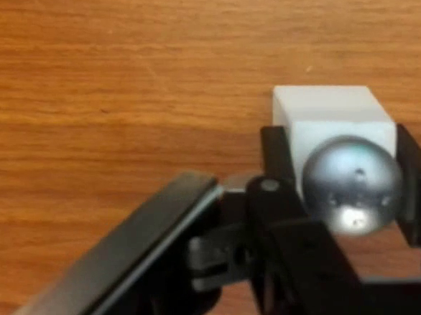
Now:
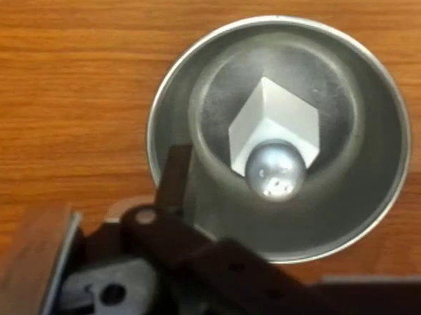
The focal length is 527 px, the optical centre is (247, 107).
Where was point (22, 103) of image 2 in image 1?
out of view
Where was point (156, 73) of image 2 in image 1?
out of view
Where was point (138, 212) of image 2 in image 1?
on the gripper
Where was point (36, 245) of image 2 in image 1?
on the gripper
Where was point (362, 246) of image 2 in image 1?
out of view
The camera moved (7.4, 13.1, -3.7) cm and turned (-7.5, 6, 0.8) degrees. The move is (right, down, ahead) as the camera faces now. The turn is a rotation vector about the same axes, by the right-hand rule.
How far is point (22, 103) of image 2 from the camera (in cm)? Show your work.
Same point in image 1: out of view, so can't triangulate
Depth ~ 29.7 cm
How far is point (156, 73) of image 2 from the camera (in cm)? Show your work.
Same point in image 1: out of view, so can't triangulate
Depth ~ 28.7 cm
